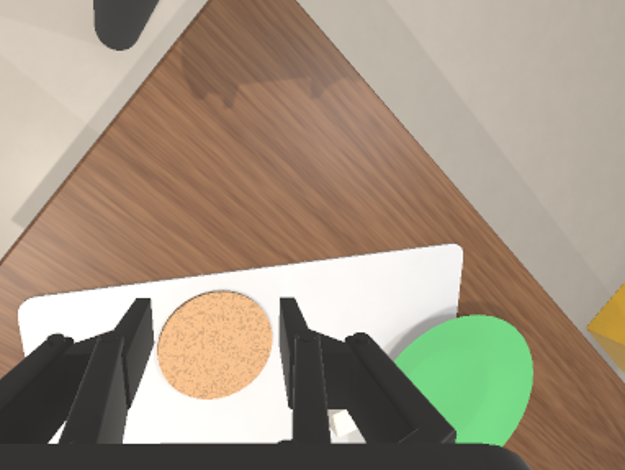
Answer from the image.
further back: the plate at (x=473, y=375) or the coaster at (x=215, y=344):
The plate
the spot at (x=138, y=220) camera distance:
13.8 inches
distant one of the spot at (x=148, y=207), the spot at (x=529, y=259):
The spot at (x=529, y=259)
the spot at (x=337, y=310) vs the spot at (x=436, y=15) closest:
The spot at (x=337, y=310)
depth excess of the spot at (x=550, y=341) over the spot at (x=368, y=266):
5.4 inches
